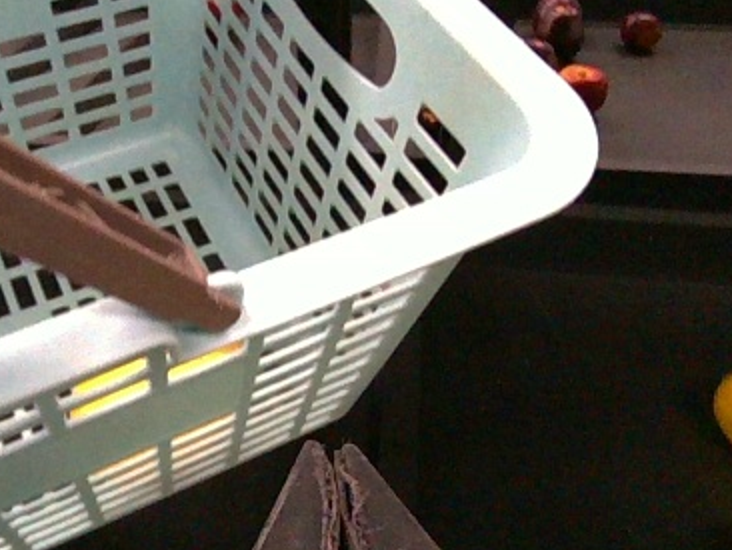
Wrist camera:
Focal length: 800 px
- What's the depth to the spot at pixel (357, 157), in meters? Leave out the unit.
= 0.313
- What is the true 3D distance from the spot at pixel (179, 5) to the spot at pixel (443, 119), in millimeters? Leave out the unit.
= 202
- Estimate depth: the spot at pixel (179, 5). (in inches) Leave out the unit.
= 15.6
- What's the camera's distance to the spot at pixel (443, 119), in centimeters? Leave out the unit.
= 25.8
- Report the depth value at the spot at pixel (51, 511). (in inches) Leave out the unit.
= 10.4
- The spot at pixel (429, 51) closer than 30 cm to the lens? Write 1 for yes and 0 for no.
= 1
